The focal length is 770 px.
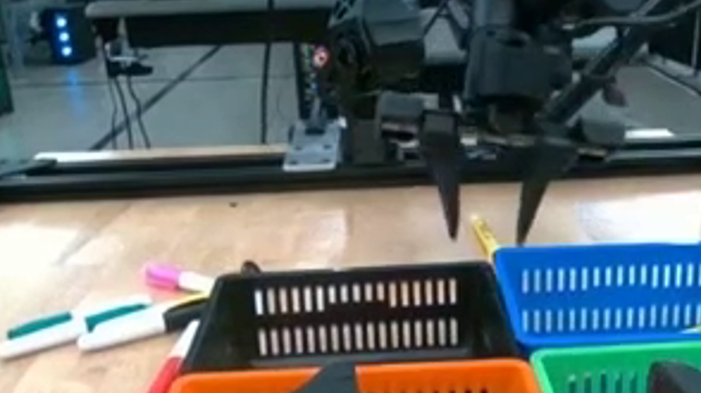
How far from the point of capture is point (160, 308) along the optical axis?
20.28 inches

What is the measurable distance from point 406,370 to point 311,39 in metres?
0.85

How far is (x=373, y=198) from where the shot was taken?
2.367ft

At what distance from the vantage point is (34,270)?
608 mm

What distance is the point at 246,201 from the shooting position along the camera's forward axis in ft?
2.40

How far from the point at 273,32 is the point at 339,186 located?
44.2 centimetres

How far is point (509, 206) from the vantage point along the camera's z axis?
0.69 metres

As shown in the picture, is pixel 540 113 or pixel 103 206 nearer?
pixel 540 113

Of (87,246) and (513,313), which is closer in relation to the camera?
(513,313)

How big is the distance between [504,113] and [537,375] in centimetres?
26.3

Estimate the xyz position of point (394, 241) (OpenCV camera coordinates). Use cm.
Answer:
(3.7, 3.7, 62.3)

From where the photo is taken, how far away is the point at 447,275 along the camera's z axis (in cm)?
42.8

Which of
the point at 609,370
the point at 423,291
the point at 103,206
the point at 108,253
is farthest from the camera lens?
the point at 103,206

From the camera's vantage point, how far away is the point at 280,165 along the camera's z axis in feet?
2.61

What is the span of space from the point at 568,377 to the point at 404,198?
1.296ft

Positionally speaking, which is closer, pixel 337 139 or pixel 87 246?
pixel 87 246

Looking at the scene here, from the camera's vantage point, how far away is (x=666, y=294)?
44.1cm

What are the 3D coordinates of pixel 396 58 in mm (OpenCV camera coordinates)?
(43, -120, 687)

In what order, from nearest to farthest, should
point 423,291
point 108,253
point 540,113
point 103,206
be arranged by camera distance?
1. point 423,291
2. point 540,113
3. point 108,253
4. point 103,206

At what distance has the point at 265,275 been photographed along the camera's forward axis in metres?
0.43

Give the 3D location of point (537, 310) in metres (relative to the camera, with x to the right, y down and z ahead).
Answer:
(0.111, 0.068, 0.445)

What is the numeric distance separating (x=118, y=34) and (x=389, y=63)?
0.63m

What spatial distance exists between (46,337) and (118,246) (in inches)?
6.25
